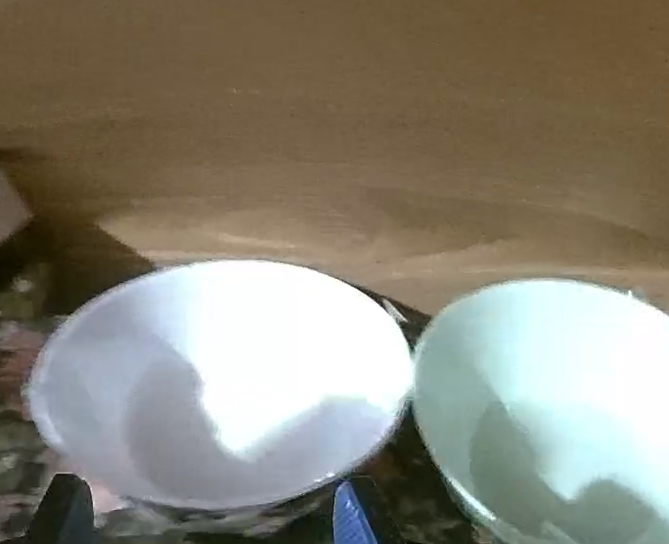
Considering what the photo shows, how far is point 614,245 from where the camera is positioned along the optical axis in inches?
10.69

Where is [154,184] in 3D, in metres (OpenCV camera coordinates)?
(-0.084, -0.043, 0.277)

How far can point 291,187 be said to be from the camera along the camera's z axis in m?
0.273

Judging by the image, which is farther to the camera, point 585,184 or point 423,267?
point 423,267

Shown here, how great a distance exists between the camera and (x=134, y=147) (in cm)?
26.5

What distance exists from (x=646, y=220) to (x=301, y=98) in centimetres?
16.8

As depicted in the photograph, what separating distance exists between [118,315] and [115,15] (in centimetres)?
13.4

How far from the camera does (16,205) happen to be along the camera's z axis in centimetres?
27.5

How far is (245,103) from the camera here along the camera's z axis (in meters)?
0.250

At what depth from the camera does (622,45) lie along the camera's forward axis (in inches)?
8.43

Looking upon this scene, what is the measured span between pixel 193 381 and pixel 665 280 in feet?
0.798

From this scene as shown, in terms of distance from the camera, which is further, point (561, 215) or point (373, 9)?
point (561, 215)

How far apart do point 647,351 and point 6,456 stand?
29.3 centimetres

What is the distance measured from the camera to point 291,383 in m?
0.266

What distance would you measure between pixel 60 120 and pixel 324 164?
125mm

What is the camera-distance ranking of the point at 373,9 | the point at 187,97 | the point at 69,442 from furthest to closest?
the point at 187,97
the point at 373,9
the point at 69,442

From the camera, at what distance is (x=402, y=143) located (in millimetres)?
256

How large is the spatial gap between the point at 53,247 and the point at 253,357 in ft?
0.415

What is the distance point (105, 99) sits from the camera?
25.1 centimetres

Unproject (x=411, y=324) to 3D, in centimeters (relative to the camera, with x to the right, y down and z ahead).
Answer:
(3.9, 2.6, 30.4)

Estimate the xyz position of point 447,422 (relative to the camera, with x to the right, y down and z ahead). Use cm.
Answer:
(4.5, 5.6, 22.6)

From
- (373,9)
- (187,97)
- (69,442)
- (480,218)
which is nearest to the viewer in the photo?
(69,442)

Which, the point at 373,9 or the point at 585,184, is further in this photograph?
the point at 585,184
